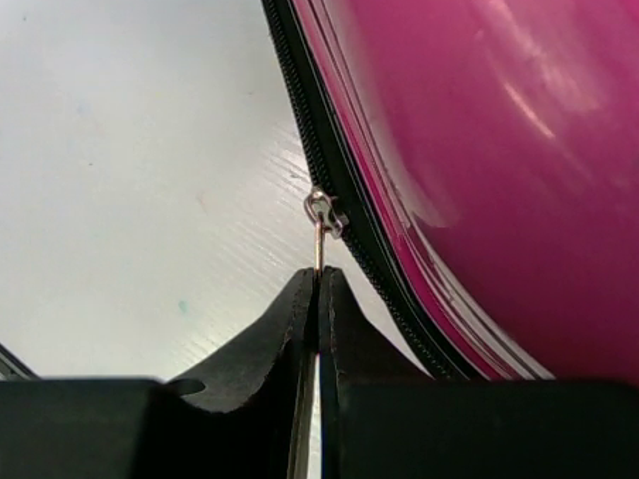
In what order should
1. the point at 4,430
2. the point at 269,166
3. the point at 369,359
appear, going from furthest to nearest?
the point at 269,166 > the point at 369,359 > the point at 4,430

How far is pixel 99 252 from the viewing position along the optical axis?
30.6cm

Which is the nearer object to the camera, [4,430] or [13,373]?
[4,430]

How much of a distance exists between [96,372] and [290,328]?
0.23 meters

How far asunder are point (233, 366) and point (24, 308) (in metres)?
0.27

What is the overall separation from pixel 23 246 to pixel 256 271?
14.2 centimetres

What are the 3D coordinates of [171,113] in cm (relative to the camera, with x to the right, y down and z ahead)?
(-8.2, -7.0, 30.9)

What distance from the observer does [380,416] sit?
3.2 centimetres

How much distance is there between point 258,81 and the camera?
29.8cm

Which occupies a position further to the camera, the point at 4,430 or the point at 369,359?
the point at 369,359

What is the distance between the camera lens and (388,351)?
3.58 inches

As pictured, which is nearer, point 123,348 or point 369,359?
point 369,359

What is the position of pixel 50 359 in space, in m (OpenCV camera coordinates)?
(-0.143, 0.063, 0.303)

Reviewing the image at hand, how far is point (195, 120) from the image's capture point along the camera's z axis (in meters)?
0.30

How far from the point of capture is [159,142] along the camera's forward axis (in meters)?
0.31

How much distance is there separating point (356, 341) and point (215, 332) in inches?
7.77

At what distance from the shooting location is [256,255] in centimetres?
28.2

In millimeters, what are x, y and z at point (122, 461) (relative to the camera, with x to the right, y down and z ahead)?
(-11, 12, 31)

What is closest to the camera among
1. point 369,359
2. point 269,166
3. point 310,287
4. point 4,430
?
point 4,430

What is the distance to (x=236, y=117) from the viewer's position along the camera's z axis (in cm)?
29.8

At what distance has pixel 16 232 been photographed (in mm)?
323

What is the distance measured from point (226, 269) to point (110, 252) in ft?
0.23

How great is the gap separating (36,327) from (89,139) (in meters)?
0.11
